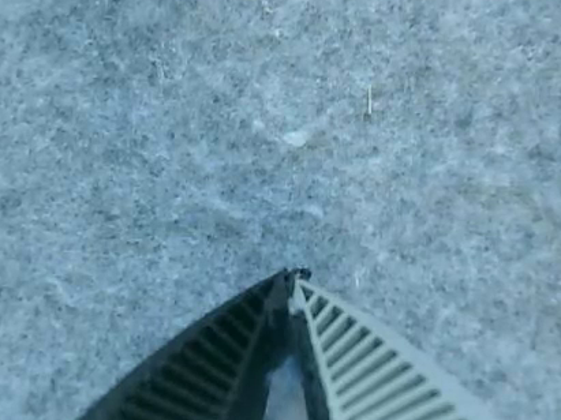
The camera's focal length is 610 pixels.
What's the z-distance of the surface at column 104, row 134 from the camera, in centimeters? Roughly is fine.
15

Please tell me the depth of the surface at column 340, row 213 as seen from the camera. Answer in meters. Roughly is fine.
0.14

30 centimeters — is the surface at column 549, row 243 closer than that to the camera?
yes

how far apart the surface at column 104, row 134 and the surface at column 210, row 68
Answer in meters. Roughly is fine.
0.03

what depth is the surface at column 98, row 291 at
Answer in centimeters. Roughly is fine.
15

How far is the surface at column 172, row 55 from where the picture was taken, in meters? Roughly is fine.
0.15

